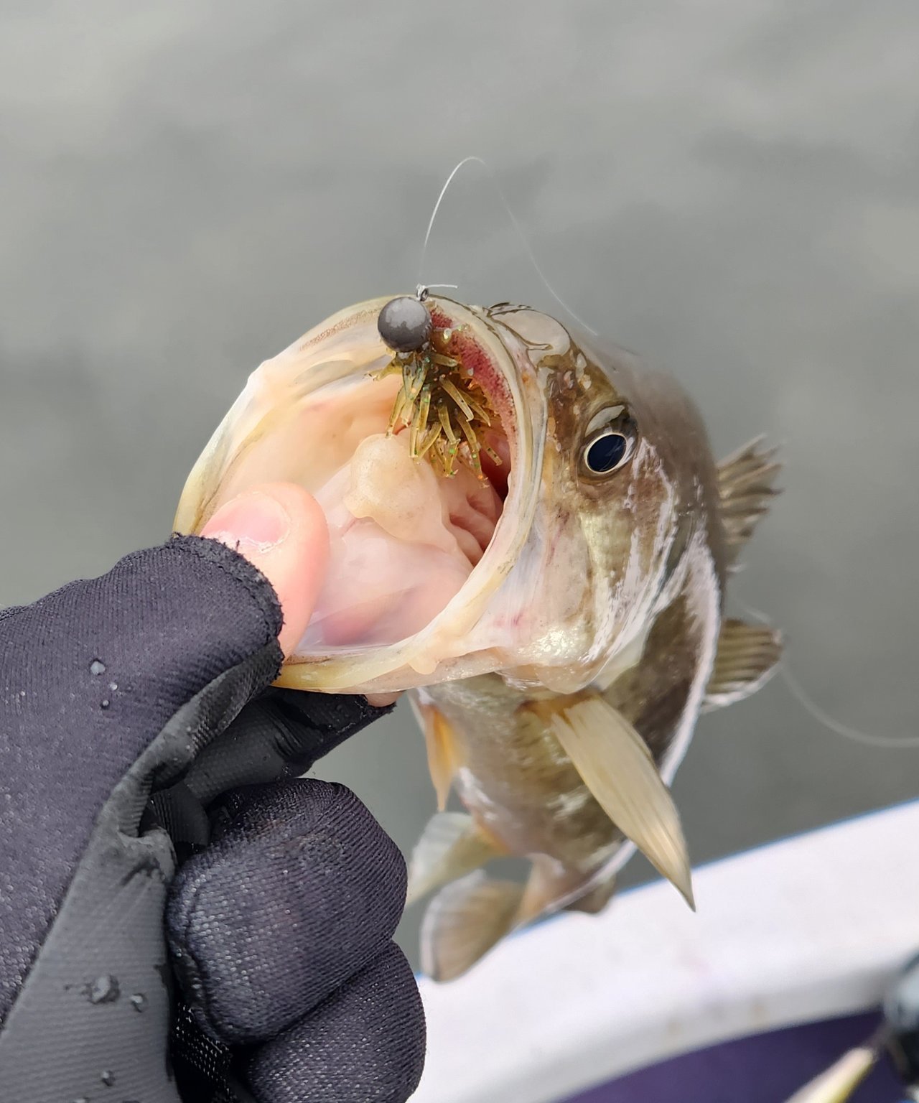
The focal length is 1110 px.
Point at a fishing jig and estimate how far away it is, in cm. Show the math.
Location: (434, 388)
Edge pixels: (400, 296), (478, 477)
Size in pixels = sqrt((478 - 400)**2 + (477 - 296)**2) = 197 px
Physical size ~ 3.8 cm
Depth = focal length * physical size / size in pixels = 1110 * 3.8 / 197 = 21.4 cm
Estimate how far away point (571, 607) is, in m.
0.23
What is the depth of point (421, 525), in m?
0.23
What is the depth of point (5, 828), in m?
0.18
